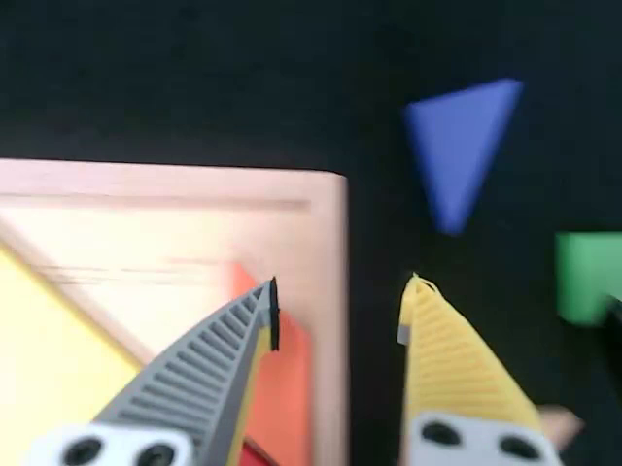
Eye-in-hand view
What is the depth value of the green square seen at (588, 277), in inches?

Somewhere near 7 in.

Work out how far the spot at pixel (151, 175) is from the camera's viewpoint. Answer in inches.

The depth is 5 in.

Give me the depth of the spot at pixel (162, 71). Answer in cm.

Depth: 14 cm.

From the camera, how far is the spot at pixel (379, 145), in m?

Depth: 0.15 m.

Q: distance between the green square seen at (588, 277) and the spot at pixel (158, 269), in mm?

Around 163 mm, point to point.

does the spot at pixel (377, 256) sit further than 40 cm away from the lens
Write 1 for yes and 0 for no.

0

